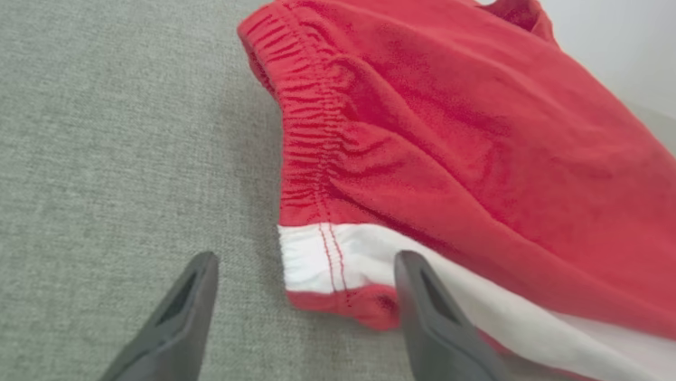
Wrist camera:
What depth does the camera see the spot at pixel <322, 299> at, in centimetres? 12.4 cm
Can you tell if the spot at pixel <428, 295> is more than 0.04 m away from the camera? Yes
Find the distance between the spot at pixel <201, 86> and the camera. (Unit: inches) 7.3 in
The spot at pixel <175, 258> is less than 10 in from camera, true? Yes
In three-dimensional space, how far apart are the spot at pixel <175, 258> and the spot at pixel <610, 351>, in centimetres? 15.6 cm
